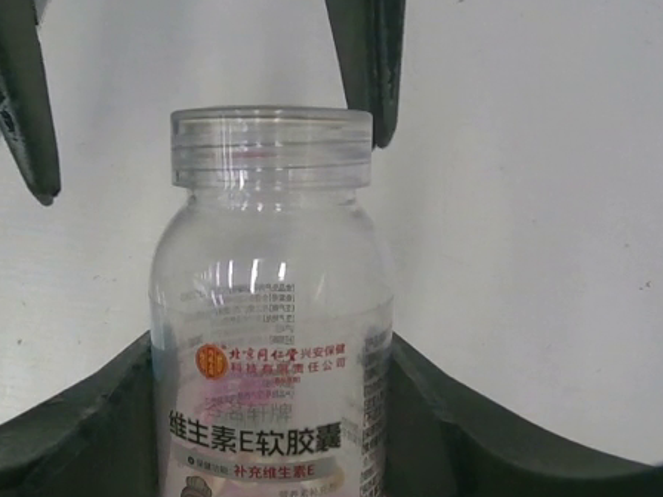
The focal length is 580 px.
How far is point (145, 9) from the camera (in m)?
0.365
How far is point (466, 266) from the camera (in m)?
0.351
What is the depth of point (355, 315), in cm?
10.3
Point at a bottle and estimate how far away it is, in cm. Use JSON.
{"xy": [271, 293], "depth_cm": 9.8}
